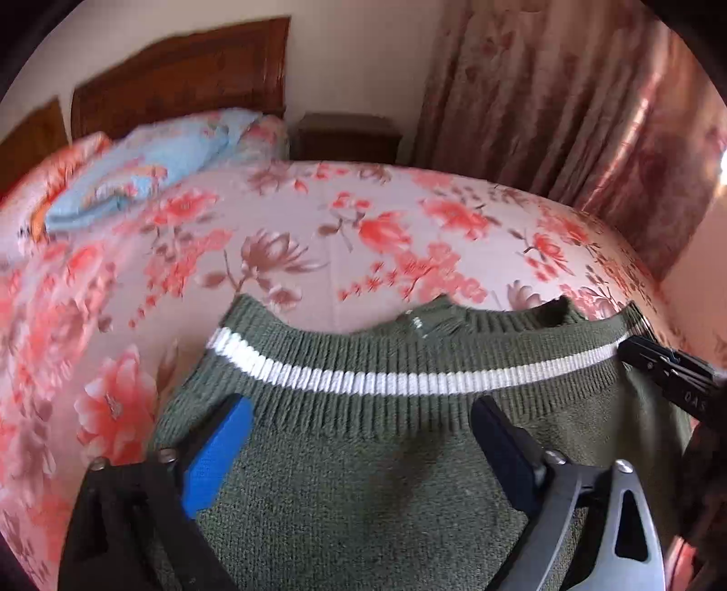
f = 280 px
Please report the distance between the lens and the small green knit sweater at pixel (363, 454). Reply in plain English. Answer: Somewhere near 4 inches.
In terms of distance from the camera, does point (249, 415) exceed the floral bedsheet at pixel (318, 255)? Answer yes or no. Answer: no
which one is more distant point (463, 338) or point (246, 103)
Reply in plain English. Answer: That would be point (246, 103).
